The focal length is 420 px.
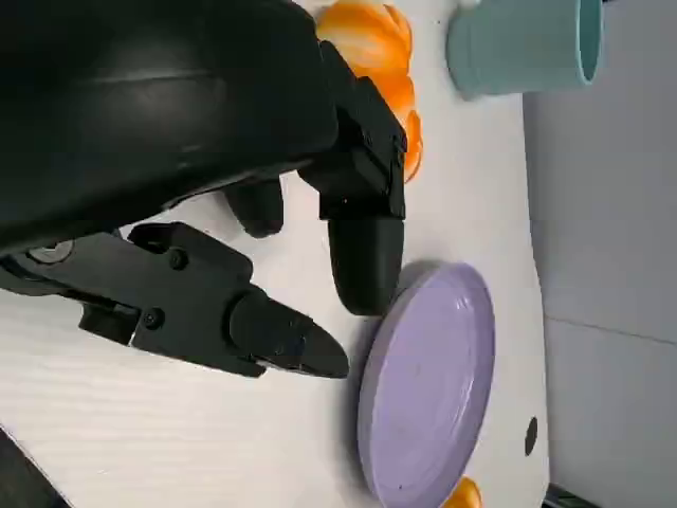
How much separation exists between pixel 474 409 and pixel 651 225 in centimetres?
27.7

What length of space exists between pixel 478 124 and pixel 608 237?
0.233 metres

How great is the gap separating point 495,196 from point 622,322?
26.1cm

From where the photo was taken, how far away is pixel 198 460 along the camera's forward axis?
0.188 metres

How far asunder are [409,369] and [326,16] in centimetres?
23.8

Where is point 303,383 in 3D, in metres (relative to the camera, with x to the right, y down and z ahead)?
(-0.023, 0.072, 0.233)

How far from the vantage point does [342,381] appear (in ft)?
0.850

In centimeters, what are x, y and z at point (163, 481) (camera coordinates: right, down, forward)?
(-7.7, 9.6, 17.6)

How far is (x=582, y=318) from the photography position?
1.764 ft

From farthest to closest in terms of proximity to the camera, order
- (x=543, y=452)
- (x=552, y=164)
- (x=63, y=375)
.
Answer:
(x=543, y=452) → (x=552, y=164) → (x=63, y=375)

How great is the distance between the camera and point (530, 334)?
0.539 m

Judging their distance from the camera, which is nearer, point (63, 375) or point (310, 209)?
point (63, 375)

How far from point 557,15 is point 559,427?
0.613 m

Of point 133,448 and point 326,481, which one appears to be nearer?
point 133,448

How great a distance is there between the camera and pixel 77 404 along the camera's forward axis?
0.487ft

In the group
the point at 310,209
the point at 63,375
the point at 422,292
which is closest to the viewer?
the point at 63,375

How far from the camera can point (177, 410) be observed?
7.00 inches

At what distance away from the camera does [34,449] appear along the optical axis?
0.139 metres

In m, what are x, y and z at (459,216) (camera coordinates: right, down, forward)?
(0.098, -0.033, 0.353)

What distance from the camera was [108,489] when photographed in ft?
0.521

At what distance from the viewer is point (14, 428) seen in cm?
13.5

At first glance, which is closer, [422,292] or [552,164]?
[422,292]

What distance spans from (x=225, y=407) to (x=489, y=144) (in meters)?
0.320
